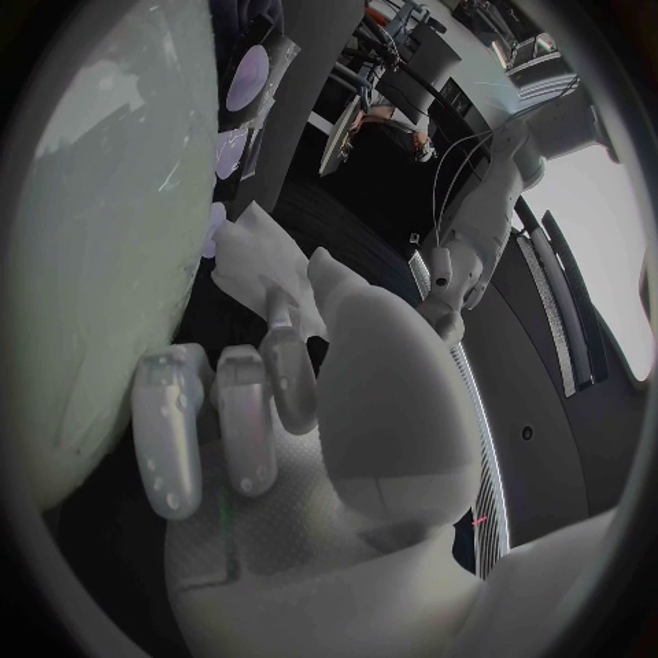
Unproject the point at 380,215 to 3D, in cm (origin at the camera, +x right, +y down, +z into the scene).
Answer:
(72.5, -115.6, 213.6)

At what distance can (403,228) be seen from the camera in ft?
7.23

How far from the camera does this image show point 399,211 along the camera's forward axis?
209.6 cm

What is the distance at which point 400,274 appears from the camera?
1.89 m

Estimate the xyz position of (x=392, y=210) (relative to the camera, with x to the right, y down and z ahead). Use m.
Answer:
(0.885, -1.215, 2.093)

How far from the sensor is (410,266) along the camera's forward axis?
90.65 inches

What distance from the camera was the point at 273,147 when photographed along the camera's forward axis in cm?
33.3

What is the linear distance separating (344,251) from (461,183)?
1.94 m

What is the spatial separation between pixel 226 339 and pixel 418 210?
2512 mm

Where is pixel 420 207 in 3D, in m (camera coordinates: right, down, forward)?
(1.263, -1.269, 2.030)

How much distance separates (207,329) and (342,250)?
42.34 inches

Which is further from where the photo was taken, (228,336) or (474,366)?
(474,366)

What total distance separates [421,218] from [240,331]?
8.186 feet

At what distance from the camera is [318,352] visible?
0.76 metres

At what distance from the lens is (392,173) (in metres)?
1.85

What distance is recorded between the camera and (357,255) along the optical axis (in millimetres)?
1457

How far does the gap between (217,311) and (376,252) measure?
5.243 ft

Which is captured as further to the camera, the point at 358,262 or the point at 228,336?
the point at 358,262

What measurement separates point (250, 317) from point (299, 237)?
2.101ft

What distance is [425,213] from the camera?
205.6 cm
